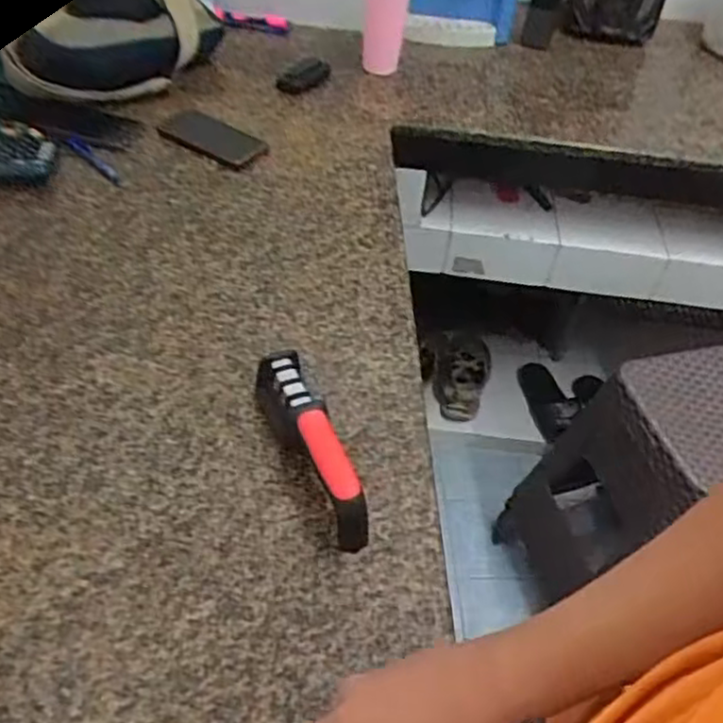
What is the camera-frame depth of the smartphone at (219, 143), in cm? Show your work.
Edge pixels: (167, 117), (256, 159)
True size parallel to the image plane ≈ 14.9 cm
Apparent size = √((256 - 167)² + (159 - 117)²) = 98 px
Focal length ≈ 730 px
Depth = focal length × true size / apparent size = 730 × 14.9 / 98 = 111.0 cm
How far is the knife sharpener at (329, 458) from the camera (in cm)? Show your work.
Edge pixels: (265, 356), (366, 546)
True size parallel to the image plane ≈ 20.4 cm
Apparent size = √((366 - 265)² + (546 - 356)²) = 215 px
Depth = focal length × true size / apparent size = 730 × 20.4 / 215 = 69.3 cm
